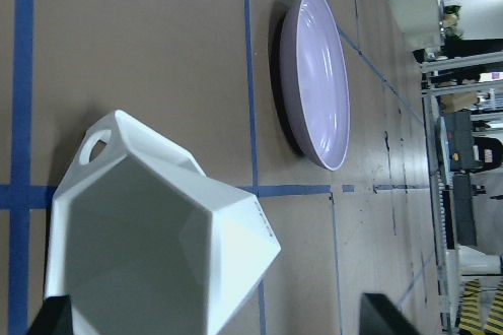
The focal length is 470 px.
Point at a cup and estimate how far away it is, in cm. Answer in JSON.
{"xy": [158, 283], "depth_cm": 17.4}
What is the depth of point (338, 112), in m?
0.587
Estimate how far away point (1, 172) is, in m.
0.186
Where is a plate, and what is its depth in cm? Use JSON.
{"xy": [320, 80], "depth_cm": 57.3}
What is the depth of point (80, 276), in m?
0.194
